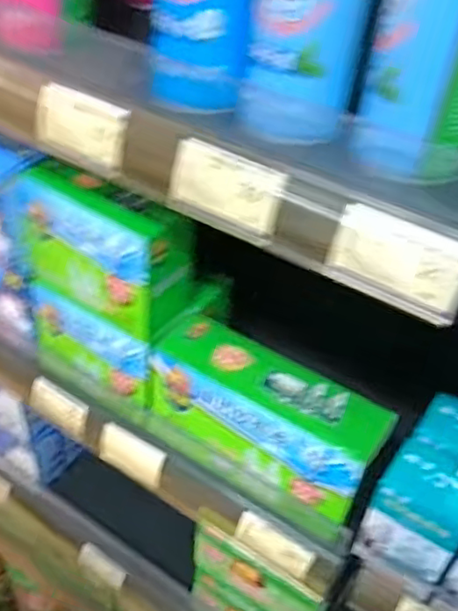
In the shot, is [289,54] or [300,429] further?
[300,429]

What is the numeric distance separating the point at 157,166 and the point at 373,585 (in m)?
0.35

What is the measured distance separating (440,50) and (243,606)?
0.55 metres

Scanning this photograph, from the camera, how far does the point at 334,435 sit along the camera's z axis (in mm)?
470

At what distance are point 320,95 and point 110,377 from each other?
0.32 m

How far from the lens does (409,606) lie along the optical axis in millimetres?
476

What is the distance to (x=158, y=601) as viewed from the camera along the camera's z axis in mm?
871

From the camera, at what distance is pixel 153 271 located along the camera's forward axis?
477 mm

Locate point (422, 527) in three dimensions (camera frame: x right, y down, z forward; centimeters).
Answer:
(13.1, 15.1, 43.1)

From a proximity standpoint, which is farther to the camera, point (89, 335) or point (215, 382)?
point (89, 335)

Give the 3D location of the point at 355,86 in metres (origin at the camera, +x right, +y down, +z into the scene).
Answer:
(0.065, -0.111, 0.340)

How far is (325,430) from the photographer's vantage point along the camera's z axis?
0.47 meters

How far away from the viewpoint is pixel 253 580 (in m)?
0.60

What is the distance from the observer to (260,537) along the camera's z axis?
53.1 centimetres

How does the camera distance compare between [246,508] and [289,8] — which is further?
[246,508]

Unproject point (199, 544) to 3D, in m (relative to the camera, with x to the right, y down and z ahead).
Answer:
(-0.030, 0.243, 0.636)

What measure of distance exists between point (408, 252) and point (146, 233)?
0.671ft

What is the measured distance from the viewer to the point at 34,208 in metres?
0.52

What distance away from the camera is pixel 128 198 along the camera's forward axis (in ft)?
1.57

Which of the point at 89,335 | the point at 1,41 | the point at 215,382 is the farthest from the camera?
the point at 89,335

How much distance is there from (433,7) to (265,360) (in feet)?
0.95

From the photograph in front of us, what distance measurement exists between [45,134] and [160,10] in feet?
0.38

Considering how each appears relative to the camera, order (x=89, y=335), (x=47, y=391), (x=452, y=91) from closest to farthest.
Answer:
(x=452, y=91)
(x=89, y=335)
(x=47, y=391)
